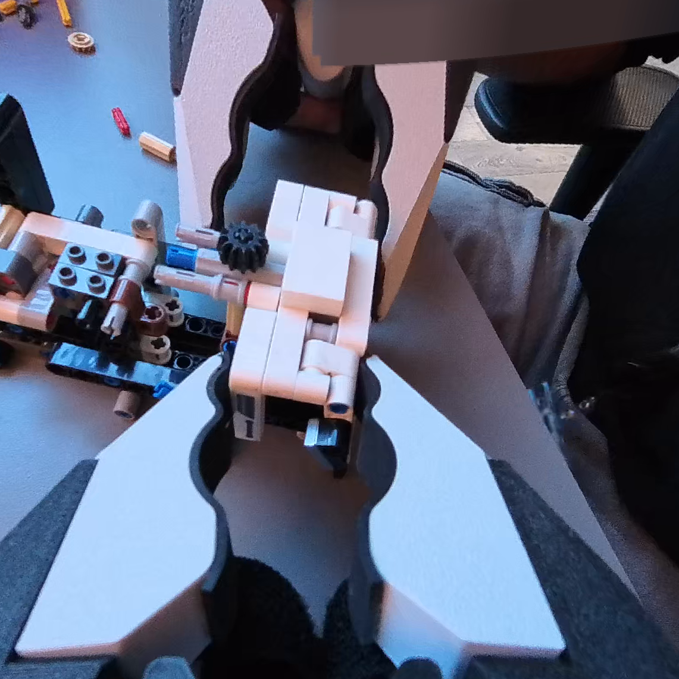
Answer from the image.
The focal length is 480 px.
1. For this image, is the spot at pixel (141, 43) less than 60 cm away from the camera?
yep
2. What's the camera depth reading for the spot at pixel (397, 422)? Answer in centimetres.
10.5 cm
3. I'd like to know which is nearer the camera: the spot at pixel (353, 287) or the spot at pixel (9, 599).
the spot at pixel (9, 599)
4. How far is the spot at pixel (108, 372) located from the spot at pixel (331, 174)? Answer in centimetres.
16.3 cm
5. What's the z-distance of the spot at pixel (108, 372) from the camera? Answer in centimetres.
14.7 cm
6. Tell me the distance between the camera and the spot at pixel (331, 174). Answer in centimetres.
26.2 cm
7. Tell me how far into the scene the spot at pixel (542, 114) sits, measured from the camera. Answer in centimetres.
37.8 cm
